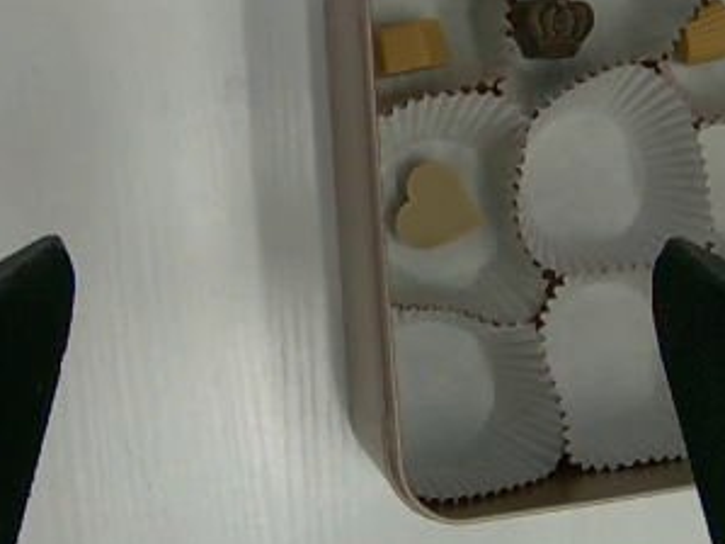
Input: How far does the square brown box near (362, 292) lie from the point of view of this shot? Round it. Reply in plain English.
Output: The square brown box near (362, 292) is at a depth of 30cm.
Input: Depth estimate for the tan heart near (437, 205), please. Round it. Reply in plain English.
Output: Measured from the camera, the tan heart near (437, 205) is 32cm away.
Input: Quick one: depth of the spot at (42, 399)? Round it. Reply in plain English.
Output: The range from the camera to the spot at (42, 399) is 14cm.
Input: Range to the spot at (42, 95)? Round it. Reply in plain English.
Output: The spot at (42, 95) appears at a camera distance of 30cm.
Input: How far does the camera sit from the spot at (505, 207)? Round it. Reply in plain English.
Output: From the look of it, the spot at (505, 207) is 32cm from the camera.
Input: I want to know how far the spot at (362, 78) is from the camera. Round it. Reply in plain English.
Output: The image puts the spot at (362, 78) at a depth of 28cm.
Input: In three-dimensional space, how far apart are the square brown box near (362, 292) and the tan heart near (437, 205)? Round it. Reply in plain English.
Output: Going straight from the square brown box near (362, 292) to the tan heart near (437, 205) covers 4cm.
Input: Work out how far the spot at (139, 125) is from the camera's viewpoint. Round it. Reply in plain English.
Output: The image puts the spot at (139, 125) at a depth of 31cm.
